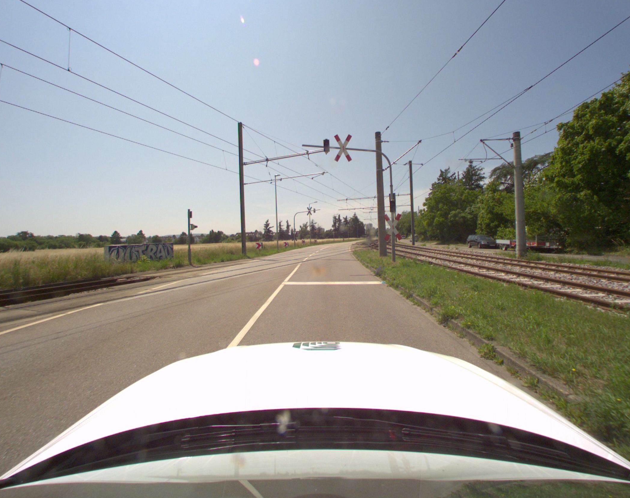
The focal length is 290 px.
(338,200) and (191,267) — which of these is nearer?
(191,267)

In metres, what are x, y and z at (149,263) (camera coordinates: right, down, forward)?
(-8.80, 0.74, 15.31)

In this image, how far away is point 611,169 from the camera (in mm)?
17863

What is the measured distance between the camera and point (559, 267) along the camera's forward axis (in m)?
12.7

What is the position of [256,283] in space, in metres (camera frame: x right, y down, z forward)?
(-1.87, 1.08, 9.32)

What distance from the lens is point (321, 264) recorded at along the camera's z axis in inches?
590

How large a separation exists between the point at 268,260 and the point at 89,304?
12.8 meters

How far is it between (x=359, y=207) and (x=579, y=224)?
27.8 m

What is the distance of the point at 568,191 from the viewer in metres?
19.7

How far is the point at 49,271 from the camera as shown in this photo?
35.8 ft

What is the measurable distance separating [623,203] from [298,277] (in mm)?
20418

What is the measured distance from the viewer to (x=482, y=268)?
1272 cm

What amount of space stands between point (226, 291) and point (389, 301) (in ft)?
14.4

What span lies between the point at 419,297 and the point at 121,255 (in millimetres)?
15440

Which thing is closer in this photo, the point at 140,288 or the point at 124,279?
the point at 140,288

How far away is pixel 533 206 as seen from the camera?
22.8m

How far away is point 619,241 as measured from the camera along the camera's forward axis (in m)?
18.2

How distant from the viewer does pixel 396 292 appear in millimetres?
7722

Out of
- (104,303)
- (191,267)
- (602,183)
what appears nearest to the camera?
(104,303)

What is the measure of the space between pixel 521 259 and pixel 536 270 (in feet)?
13.8

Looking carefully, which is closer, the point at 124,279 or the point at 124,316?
the point at 124,316

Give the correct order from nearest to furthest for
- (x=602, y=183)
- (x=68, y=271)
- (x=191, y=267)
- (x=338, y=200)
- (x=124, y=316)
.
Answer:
(x=124, y=316)
(x=68, y=271)
(x=191, y=267)
(x=602, y=183)
(x=338, y=200)

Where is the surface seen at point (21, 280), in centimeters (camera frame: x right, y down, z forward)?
(-1025, 109, 1008)
